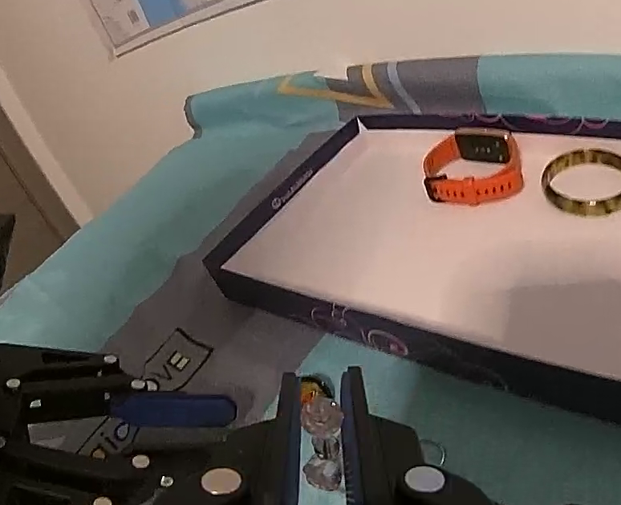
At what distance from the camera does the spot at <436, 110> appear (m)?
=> 0.425 metres
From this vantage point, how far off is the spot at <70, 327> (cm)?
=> 38.3 centimetres
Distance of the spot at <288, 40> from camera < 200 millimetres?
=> no
